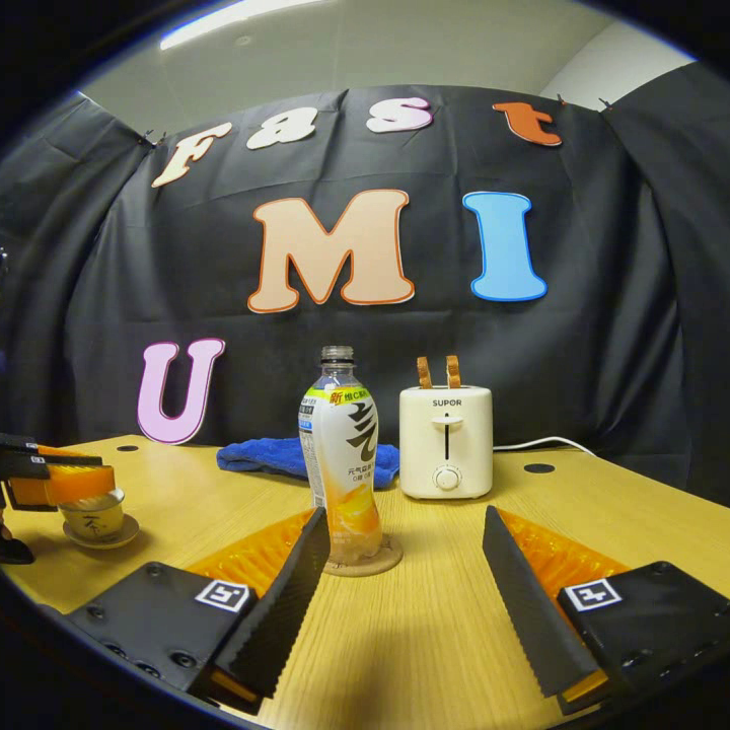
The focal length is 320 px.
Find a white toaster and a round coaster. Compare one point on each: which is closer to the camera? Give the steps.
White toaster: pixel (444, 414), depth ~ 38.7 cm
Round coaster: pixel (385, 559), depth ~ 23.9 cm
Depths: 23.9 < 38.7
Closer to the camera: round coaster
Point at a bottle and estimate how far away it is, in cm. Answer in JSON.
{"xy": [336, 412], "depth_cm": 22.0}
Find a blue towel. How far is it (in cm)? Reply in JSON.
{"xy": [264, 454], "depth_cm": 45.5}
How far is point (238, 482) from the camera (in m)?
0.431
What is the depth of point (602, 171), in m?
0.585
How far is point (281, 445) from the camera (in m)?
0.509
